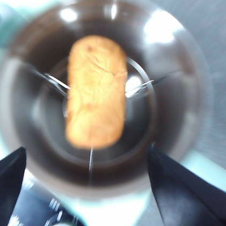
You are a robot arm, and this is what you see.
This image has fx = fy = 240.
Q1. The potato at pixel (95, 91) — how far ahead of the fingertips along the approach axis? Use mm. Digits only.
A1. 58

